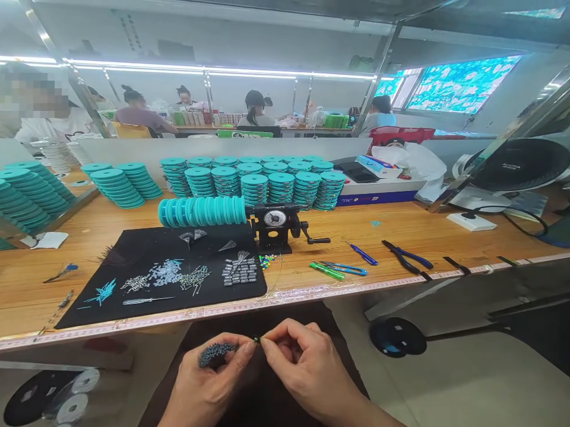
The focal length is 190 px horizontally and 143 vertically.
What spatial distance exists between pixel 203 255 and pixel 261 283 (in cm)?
17.0

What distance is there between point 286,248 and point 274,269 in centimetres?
7.5

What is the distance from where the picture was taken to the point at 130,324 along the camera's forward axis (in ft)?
0.998

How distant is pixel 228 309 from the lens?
0.345 m

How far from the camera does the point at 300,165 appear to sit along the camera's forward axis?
0.631 m

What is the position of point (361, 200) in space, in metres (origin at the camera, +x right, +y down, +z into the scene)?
(0.285, -0.066, 0.728)

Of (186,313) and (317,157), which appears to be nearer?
(186,313)

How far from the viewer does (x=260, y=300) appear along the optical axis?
36.8 cm

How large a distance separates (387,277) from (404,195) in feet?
1.575

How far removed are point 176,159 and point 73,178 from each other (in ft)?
1.979

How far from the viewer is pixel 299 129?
2.439 metres

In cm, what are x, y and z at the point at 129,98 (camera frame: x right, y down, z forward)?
(-137.0, -134.0, 149.1)

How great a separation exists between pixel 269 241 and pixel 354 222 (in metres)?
0.314

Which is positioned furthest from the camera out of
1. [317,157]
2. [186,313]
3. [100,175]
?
[317,157]

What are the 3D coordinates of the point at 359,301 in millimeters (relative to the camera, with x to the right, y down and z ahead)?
(399, 635, 1068)

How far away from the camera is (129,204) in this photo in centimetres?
59.1

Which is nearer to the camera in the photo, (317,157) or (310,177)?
(310,177)

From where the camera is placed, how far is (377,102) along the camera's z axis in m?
2.268

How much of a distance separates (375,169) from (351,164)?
55.2cm

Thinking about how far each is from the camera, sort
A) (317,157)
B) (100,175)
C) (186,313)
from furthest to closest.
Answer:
(317,157) → (100,175) → (186,313)

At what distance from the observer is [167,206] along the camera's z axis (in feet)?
1.101

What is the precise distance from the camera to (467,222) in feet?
2.213
